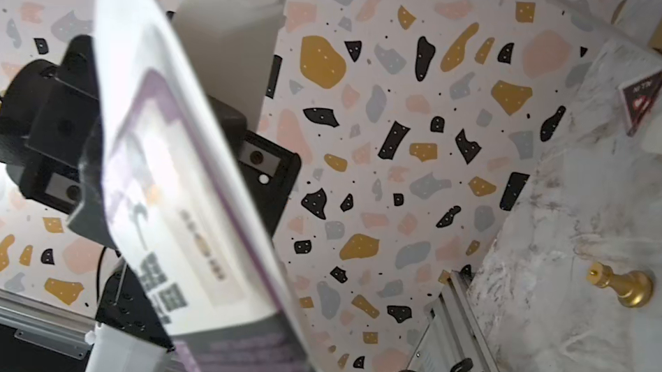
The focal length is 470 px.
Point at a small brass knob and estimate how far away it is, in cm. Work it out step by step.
Location: (631, 285)
Opposite edges: (588, 279), (652, 292)
Size in the image = √((652 - 588)² + (292 - 279)²) = 65 px
Real size ≈ 5.3 cm
Depth = focal length × real size / size in the image = 470 × 5.3 / 65 = 38.3 cm
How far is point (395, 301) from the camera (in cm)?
75.9
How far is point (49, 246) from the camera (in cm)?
69.2
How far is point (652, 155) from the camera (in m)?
0.42
